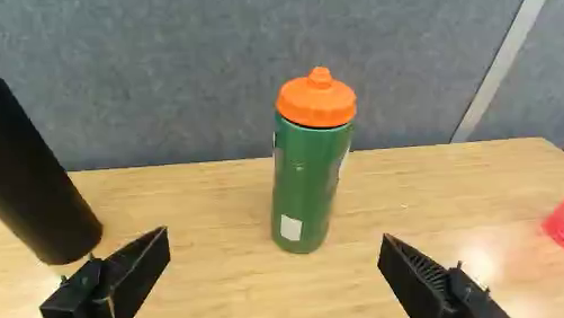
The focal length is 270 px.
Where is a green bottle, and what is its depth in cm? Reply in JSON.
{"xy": [314, 104], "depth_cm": 22.3}
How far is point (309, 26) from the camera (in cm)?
38.3
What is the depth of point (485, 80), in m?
0.483
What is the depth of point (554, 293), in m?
0.310
